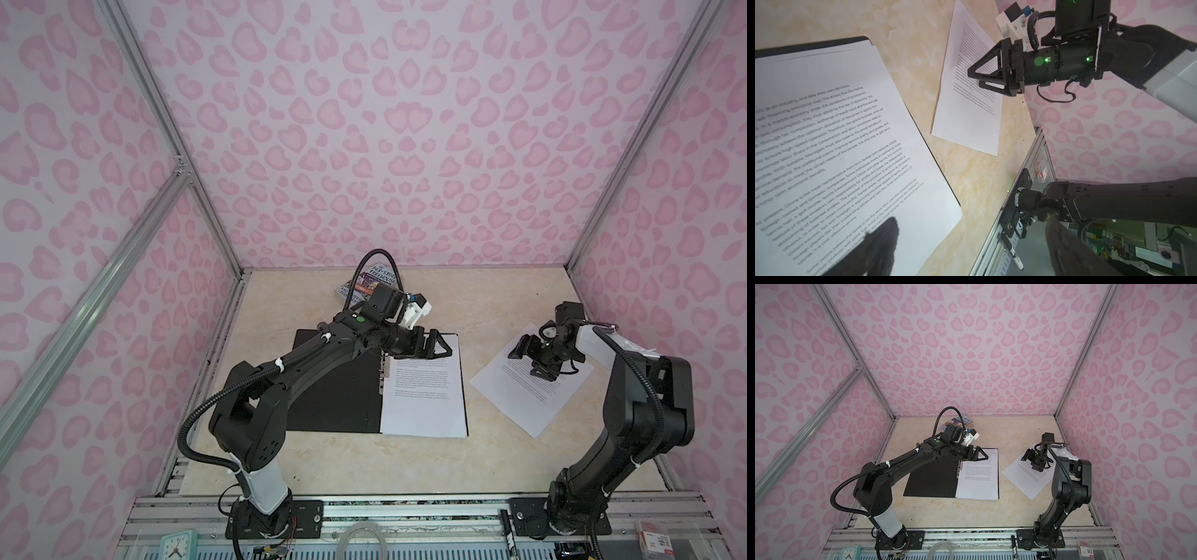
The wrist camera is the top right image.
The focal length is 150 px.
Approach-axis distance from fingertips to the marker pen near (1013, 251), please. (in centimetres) 17.7
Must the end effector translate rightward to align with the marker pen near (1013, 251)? Yes.
